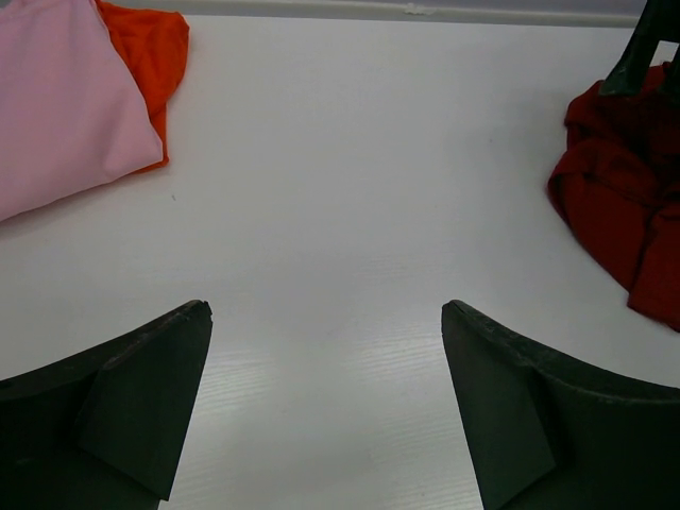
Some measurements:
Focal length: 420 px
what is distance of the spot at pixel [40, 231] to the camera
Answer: Estimated at 367 millimetres.
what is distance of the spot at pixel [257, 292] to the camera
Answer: Estimated at 382 millimetres.
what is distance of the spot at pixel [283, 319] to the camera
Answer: Estimated at 378 millimetres.
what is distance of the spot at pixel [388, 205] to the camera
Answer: Estimated at 438 millimetres.
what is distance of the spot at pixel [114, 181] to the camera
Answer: Estimated at 393 millimetres.
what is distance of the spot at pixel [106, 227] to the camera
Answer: Estimated at 378 millimetres.
